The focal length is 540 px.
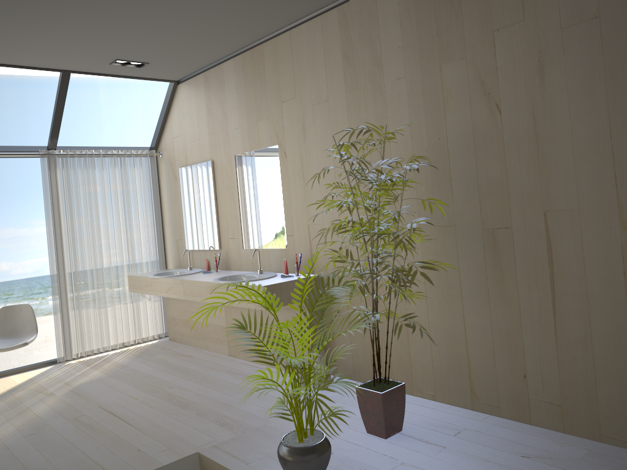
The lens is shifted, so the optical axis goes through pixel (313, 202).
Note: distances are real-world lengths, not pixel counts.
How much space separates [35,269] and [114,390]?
1157 centimetres

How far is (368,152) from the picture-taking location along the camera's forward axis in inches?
108

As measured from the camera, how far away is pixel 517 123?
293 cm

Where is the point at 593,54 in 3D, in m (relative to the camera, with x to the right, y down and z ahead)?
(1.35, -0.72, 2.62)

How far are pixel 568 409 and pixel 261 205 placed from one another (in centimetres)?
282

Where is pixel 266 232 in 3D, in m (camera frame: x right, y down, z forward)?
(-0.41, 0.26, 4.70)

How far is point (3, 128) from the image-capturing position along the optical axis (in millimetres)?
14148

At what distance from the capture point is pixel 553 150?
9.16ft

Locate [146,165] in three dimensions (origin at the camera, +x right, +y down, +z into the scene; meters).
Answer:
(-1.85, -0.41, 5.99)

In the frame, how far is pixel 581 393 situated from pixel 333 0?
115 inches

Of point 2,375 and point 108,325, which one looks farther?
point 108,325

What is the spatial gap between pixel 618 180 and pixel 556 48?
2.41 feet

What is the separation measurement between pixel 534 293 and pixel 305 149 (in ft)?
6.70

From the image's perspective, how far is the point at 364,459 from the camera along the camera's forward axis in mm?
2746

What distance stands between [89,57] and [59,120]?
3.06 feet

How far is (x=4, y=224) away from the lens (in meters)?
14.0

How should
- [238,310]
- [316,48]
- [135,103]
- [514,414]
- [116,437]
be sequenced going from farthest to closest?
[135,103] > [238,310] > [316,48] > [116,437] > [514,414]

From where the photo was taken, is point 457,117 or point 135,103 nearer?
point 457,117

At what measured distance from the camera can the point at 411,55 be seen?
343cm

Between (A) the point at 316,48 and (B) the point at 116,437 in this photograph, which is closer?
(B) the point at 116,437

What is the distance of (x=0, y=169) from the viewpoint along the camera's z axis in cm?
1405

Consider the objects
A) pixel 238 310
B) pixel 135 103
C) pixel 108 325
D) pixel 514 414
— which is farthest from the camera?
pixel 135 103

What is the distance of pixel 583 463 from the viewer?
8.25 ft
